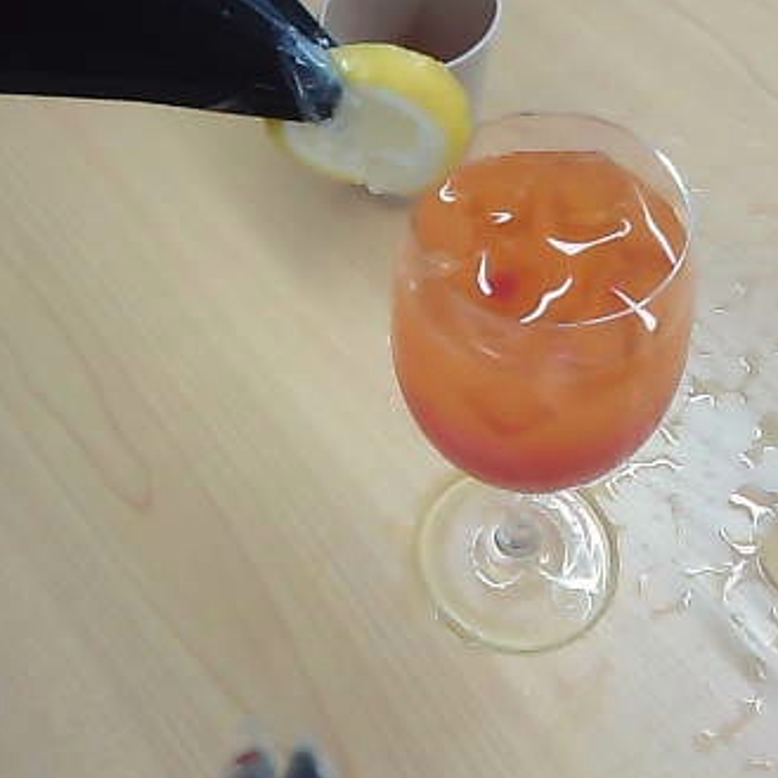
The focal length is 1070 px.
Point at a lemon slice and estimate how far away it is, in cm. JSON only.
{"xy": [398, 128], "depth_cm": 22.1}
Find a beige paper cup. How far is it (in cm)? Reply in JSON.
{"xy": [424, 1], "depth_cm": 47.6}
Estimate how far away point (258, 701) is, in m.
0.39
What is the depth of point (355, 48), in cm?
21.7
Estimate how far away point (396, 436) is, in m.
0.44
